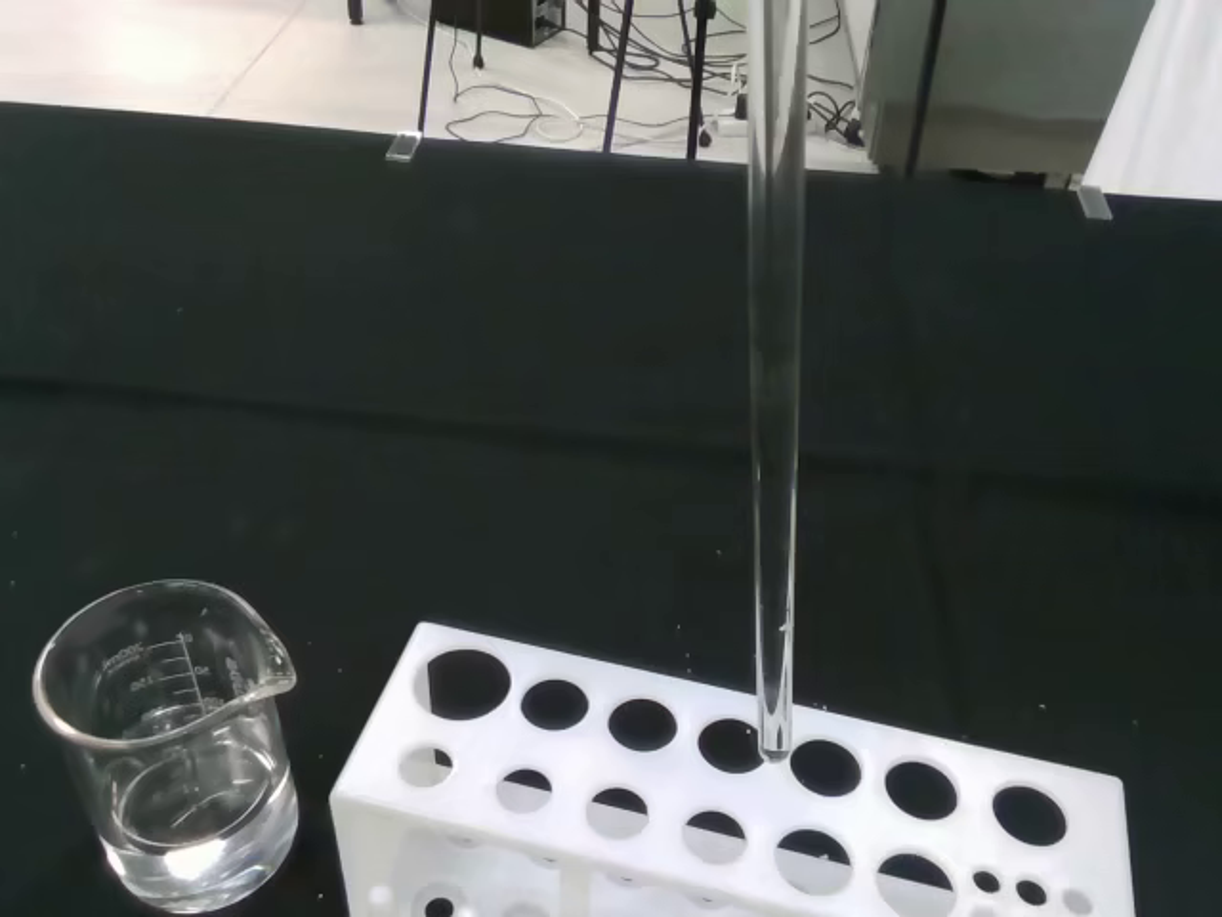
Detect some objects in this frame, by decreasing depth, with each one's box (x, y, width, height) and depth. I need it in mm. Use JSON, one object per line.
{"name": "glass beaker", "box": [32, 581, 266, 332], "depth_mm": 414}
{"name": "white test tube rack", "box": [330, 625, 804, 292], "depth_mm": 346}

